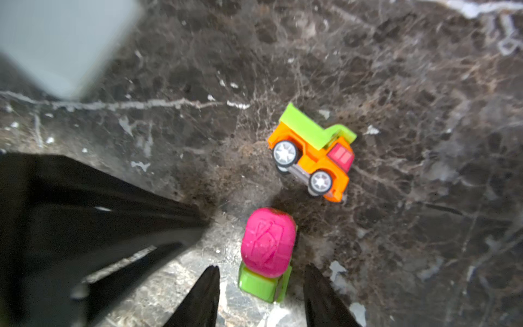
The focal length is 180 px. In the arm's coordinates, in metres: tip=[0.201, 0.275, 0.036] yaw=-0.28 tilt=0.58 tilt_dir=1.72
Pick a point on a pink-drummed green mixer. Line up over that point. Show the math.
Pink-drummed green mixer: at (267, 243)
Where the gripper would land: (259, 272)
Offset right in the picture: about 0.006 m
Offset up in the picture: about 0.017 m
Picture right, in the arm's axes = (cos(yaw), sin(yaw)) = (cos(-0.28), sin(-0.28)) = (0.961, -0.276)
Picture up, in the arm's axes = (-sin(yaw), cos(yaw)) = (0.276, 0.961)
Move = offset right * picture right + offset up * picture up = 0.006 * (0.961, -0.276) + 0.017 * (0.276, 0.961) = (0.010, 0.015) m
Target = tip + move = (0.201, 0.275) + (0.010, 0.015) = (0.211, 0.290) m
Distance to move = sqrt(0.010^2 + 0.015^2) = 0.018 m
Already lined up (within 0.02 m)? 0.018 < 0.02, so yes
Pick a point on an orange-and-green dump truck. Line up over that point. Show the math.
Orange-and-green dump truck: at (311, 153)
Where the gripper would land: (259, 272)
Offset right in the picture: about 0.027 m
Offset up in the picture: about 0.058 m
Picture right, in the arm's axes = (cos(yaw), sin(yaw)) = (cos(-0.28), sin(-0.28)) = (0.961, -0.276)
Picture up, in the arm's axes = (-sin(yaw), cos(yaw)) = (0.276, 0.961)
Move = offset right * picture right + offset up * picture up = 0.027 * (0.961, -0.276) + 0.058 * (0.276, 0.961) = (0.042, 0.048) m
Target = tip + move = (0.201, 0.275) + (0.042, 0.048) = (0.243, 0.323) m
Distance to move = sqrt(0.042^2 + 0.048^2) = 0.064 m
Already lined up (within 0.02 m)? 0.064 >= 0.02, so no
